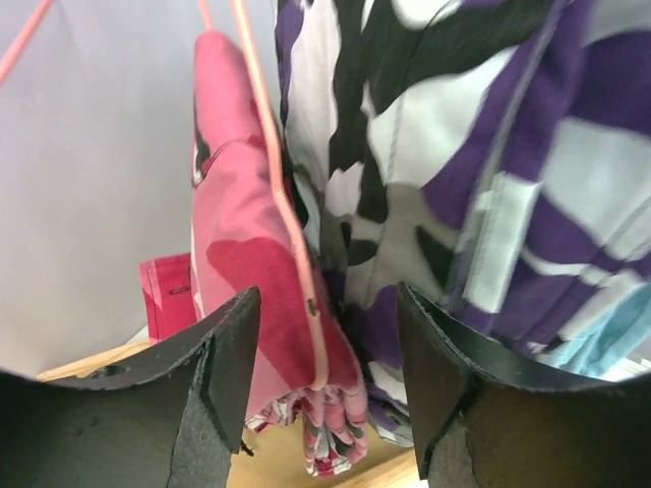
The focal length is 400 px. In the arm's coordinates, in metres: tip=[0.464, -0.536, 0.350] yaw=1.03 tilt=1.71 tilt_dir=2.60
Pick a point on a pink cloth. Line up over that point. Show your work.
Pink cloth: pixel (240, 238)
Where the gripper would land: (329, 335)
Offset right in the picture ~ -0.040 m
Offset up in the picture ~ 0.037 m
Picture right, in the arm's axes = (cos(yaw), sin(yaw)) = (cos(1.03), sin(1.03)) = (0.515, 0.857)
Picture up, in the arm's axes = (-sin(yaw), cos(yaw)) = (-0.857, 0.515)
Move = offset right * picture right + offset up * picture up = -0.040 * (0.515, 0.857) + 0.037 * (-0.857, 0.515) = (-0.052, -0.015) m
Goal = tip + move = (0.464, -0.536) + (-0.052, -0.015) = (0.412, -0.551) m
Length of the move = sqrt((-0.052)**2 + (-0.015)**2) = 0.054 m
Lined up to begin with (within 0.02 m)? 0.054 >= 0.02, so no
